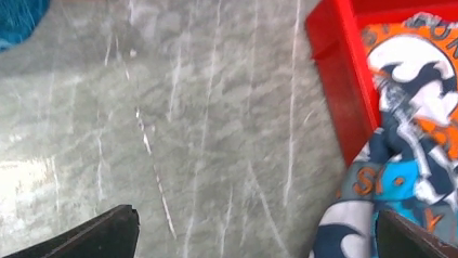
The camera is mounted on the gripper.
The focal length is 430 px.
How far is the cloth @ (422, 159) from where the fingertips are, in centimeters? Round it. Leave out the unit. 19
